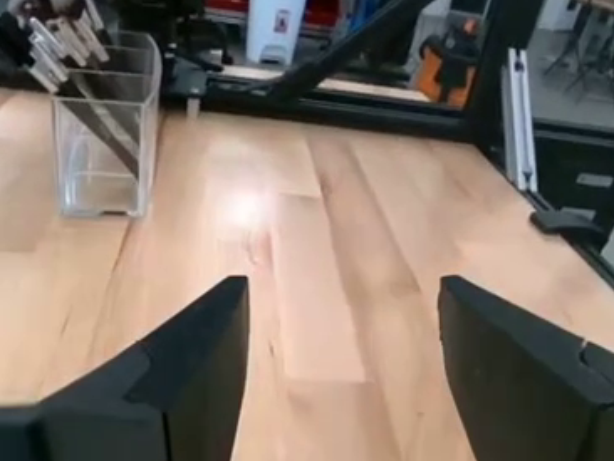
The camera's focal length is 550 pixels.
Prompt: left or right: gripper position relative to the holder near (106, 129) in the image?
A) left B) right
Response: B)

Prompt: Considering only the image's vertical axis, to reach the holder near (106, 129), which way does the brushes near (57, 47) need to move?
A) down B) up
Response: A)

Prompt: Which side should the gripper move toward to increase its distance from the brushes near (57, 47)?
A) right B) left
Response: A)

